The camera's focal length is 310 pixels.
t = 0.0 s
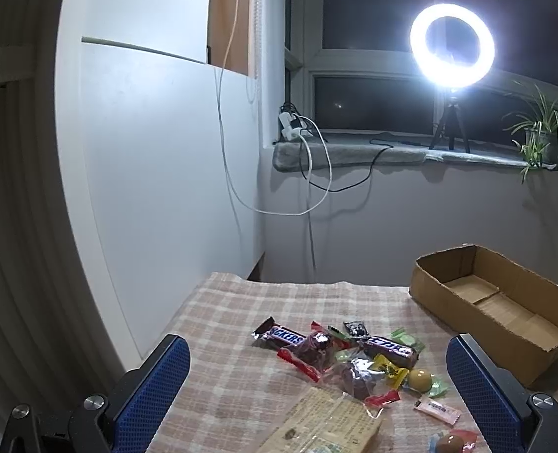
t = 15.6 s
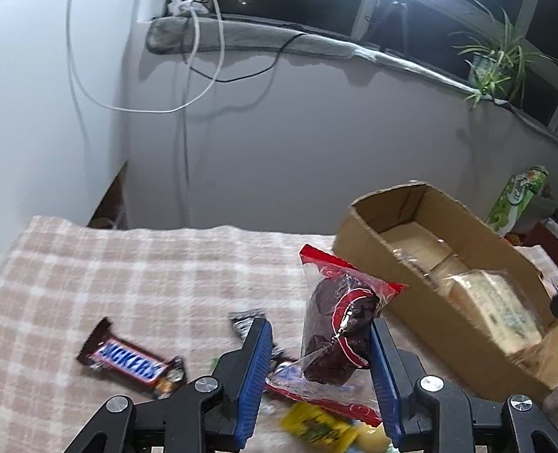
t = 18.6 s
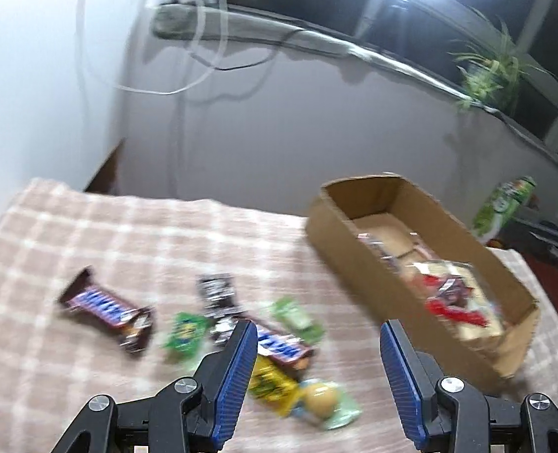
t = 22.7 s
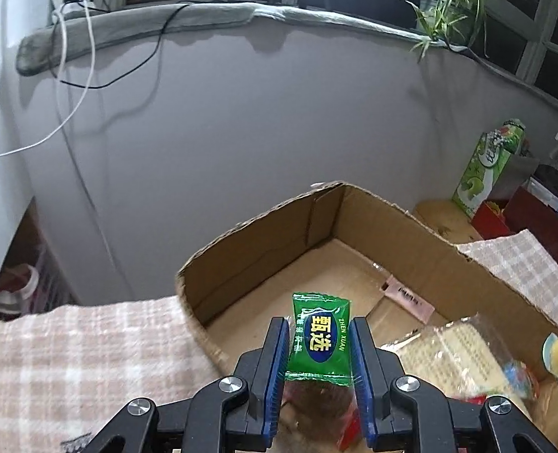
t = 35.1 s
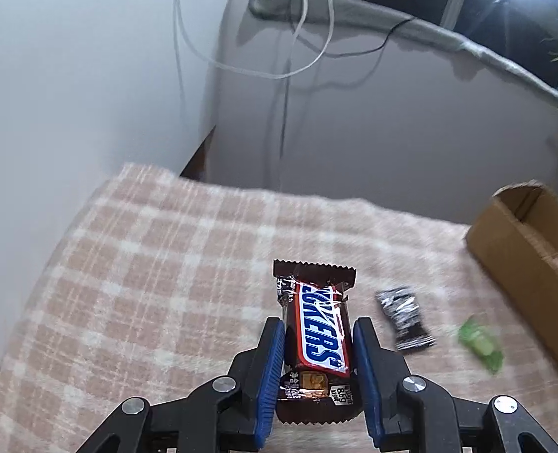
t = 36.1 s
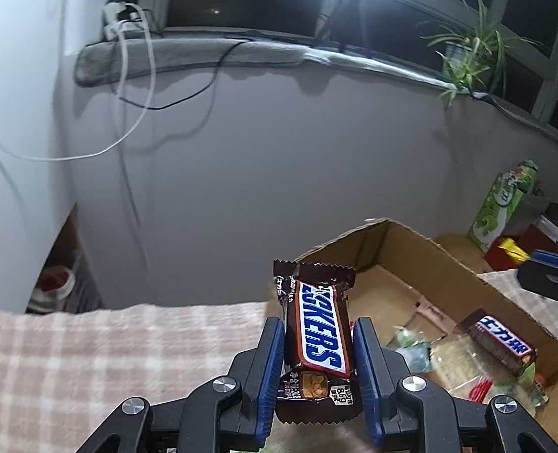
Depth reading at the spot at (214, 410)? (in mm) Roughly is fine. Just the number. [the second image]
72
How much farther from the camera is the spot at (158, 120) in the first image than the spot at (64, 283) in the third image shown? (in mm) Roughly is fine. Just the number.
176
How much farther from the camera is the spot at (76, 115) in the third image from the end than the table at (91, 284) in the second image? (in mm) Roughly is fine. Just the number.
205
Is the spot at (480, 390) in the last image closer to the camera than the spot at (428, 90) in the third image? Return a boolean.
True
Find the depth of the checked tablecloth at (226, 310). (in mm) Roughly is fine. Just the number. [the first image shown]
443
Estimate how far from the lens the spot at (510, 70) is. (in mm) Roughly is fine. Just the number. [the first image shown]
1143
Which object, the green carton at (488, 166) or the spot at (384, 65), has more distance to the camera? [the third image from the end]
green carton at (488, 166)
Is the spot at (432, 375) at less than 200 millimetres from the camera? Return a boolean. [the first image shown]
False
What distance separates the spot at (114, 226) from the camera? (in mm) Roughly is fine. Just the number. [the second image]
637
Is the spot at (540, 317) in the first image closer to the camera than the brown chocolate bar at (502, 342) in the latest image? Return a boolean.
False
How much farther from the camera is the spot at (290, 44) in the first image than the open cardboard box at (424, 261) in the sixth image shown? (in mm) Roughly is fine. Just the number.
1069
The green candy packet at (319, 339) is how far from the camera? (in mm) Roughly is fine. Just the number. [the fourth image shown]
107
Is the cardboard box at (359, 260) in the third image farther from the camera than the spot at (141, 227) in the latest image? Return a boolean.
False
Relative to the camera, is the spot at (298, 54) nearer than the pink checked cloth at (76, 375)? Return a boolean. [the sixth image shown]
False
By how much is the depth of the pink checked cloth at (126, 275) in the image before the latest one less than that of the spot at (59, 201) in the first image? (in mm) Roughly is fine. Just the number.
47
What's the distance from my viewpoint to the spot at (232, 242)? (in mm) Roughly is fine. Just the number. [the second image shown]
299
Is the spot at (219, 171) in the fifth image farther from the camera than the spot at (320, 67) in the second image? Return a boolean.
True
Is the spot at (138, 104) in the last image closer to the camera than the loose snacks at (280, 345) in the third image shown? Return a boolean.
False
